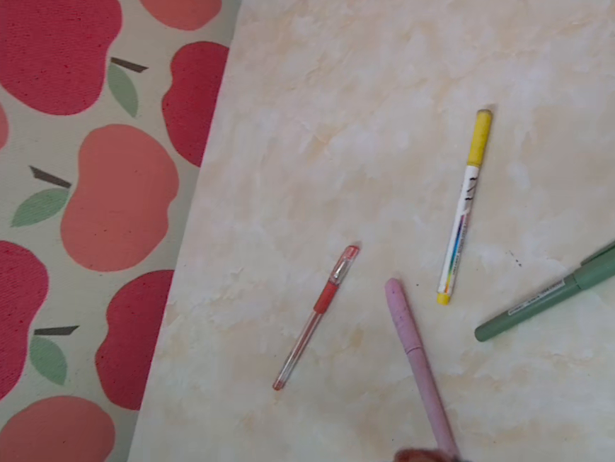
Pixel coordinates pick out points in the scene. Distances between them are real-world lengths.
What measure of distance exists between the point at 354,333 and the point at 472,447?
140 millimetres

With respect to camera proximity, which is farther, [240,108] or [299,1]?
[240,108]

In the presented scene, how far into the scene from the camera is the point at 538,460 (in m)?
0.268

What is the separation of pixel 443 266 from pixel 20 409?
57.7cm

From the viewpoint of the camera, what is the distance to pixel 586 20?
0.296 meters

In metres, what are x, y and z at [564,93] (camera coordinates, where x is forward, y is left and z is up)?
(0.300, -0.179, 0.091)

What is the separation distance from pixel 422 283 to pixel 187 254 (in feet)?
1.329

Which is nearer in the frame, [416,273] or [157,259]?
[416,273]

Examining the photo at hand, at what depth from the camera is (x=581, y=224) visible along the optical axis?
273 millimetres

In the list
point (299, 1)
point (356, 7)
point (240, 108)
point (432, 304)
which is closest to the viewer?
point (432, 304)

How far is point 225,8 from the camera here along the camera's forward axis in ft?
2.656

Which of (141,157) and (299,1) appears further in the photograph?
(141,157)

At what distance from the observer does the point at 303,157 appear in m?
0.533

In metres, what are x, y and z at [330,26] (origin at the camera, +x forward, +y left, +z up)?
(0.546, -0.031, 0.219)

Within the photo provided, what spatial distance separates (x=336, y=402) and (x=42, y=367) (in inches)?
17.27

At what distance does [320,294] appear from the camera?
0.449 m

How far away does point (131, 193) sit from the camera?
740 millimetres

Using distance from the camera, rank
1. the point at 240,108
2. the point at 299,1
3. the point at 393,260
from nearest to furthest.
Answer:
the point at 393,260
the point at 299,1
the point at 240,108

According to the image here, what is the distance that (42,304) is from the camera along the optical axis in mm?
687

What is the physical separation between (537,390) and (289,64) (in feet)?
1.513

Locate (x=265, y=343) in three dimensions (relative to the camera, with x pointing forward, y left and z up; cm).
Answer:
(51.3, 3.7, -10.7)

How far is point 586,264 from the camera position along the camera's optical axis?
0.841 feet

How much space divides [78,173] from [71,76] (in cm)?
11.7
